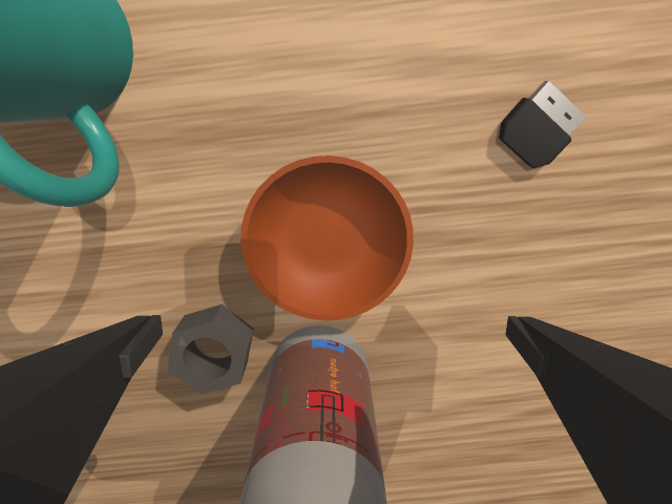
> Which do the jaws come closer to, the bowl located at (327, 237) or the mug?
the bowl
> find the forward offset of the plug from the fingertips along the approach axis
102 mm
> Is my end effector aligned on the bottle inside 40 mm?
no
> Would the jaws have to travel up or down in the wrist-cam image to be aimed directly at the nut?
down
